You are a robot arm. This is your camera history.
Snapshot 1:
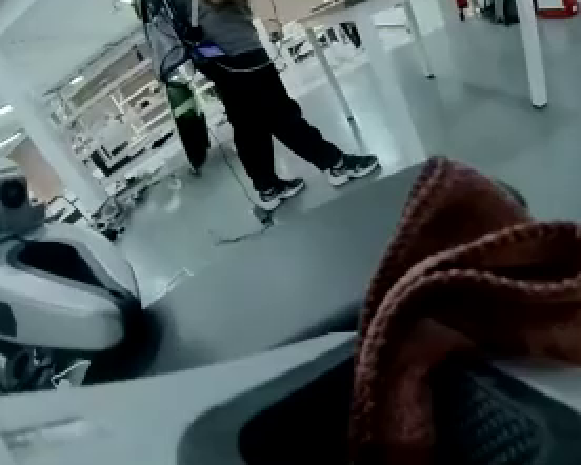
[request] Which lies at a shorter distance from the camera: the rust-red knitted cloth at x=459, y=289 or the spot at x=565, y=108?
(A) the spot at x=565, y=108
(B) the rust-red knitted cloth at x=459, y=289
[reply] (B)
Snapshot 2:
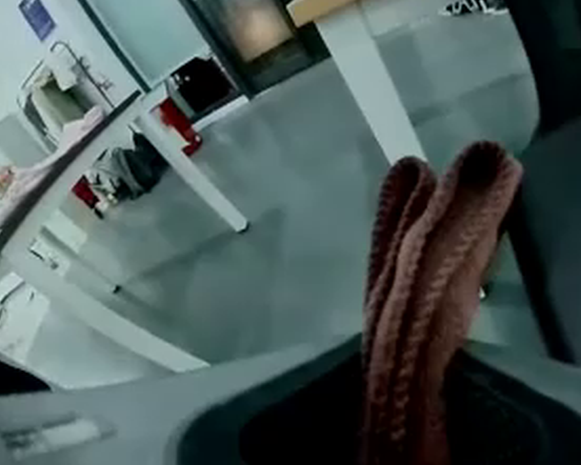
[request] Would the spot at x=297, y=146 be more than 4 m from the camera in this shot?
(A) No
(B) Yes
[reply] (A)
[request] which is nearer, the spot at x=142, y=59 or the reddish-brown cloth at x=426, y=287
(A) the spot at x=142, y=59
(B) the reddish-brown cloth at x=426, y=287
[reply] (B)
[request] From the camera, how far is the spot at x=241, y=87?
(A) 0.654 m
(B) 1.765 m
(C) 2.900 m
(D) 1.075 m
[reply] (C)
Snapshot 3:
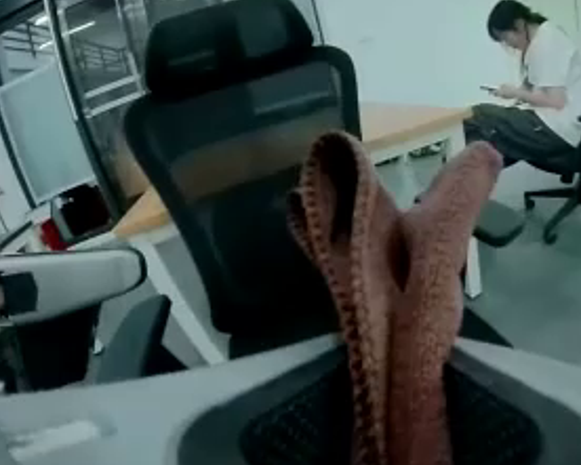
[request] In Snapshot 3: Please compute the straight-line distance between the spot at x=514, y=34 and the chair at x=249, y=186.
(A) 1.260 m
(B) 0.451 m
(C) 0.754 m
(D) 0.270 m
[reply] (A)
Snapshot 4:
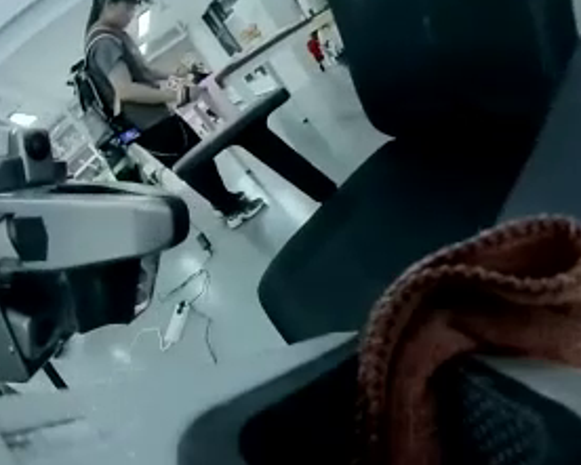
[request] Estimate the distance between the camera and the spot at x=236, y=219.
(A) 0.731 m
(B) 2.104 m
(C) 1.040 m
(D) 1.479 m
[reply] (B)
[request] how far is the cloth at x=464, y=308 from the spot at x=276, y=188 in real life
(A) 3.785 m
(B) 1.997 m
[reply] (B)
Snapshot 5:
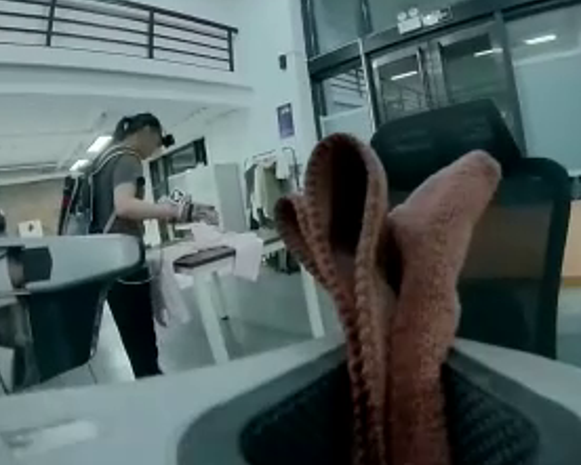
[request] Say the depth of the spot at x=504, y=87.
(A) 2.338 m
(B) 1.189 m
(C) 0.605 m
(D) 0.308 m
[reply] (A)
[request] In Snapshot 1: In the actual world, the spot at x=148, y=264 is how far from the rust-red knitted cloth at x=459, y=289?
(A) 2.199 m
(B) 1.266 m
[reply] (A)
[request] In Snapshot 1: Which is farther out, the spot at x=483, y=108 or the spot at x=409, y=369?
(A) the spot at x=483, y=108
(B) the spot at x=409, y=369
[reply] (A)
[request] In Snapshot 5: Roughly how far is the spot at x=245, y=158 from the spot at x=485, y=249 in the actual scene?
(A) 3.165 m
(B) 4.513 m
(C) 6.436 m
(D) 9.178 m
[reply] (B)
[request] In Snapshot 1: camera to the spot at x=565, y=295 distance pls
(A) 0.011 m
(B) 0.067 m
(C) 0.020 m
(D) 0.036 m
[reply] (B)
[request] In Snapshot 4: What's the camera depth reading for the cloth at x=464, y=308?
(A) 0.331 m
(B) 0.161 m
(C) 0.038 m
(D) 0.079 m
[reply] (D)
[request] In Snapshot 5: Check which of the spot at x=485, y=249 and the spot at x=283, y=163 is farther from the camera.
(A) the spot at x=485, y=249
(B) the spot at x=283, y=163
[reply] (B)
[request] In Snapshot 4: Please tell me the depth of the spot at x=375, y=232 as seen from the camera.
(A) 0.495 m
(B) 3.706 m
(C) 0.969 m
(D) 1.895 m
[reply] (A)
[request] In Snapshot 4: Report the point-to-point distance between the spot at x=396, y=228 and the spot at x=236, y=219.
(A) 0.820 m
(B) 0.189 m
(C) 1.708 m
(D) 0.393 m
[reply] (C)
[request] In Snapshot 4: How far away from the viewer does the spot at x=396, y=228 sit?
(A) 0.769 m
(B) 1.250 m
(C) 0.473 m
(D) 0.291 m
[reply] (C)
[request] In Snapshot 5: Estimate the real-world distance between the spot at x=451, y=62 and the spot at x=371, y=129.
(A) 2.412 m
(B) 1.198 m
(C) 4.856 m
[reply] (B)
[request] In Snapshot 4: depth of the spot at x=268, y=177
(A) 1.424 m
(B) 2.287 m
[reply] (B)
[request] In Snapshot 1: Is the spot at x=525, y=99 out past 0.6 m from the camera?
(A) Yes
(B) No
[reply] (A)
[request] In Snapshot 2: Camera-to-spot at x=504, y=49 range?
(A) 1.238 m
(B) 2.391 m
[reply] (A)
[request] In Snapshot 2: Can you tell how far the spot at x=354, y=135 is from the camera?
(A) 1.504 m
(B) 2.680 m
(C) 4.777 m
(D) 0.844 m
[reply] (A)
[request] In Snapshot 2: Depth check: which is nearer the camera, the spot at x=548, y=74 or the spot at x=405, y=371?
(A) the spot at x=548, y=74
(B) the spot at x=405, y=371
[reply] (B)
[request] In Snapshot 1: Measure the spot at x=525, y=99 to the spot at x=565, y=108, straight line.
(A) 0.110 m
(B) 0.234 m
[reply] (B)
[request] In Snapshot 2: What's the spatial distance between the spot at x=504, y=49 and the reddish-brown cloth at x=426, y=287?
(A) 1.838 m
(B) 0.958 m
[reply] (A)
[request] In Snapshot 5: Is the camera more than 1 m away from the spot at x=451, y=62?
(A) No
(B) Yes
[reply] (B)
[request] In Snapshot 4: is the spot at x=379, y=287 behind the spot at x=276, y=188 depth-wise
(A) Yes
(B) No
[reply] (B)
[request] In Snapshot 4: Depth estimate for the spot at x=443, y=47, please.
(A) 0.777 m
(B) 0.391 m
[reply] (B)
